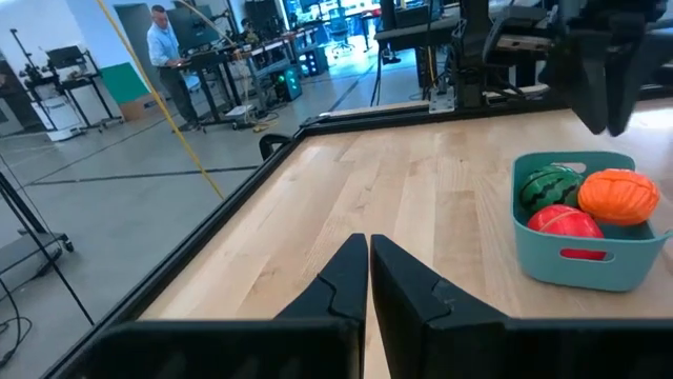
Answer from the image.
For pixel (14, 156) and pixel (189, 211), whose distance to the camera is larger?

pixel (14, 156)

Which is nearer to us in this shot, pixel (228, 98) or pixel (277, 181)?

pixel (277, 181)

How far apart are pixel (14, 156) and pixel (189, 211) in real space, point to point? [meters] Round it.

4.6 m

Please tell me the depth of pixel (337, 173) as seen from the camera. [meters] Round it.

0.6 m

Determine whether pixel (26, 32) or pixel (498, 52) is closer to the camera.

pixel (498, 52)

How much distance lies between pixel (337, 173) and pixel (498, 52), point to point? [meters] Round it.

0.3 m

